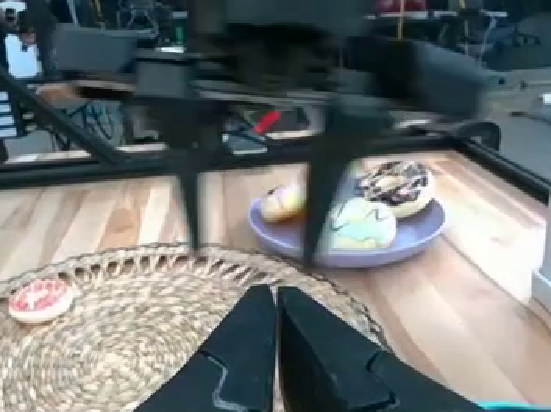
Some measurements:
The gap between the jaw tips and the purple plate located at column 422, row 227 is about 43.3 cm.
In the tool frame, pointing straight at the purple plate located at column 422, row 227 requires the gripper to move down.
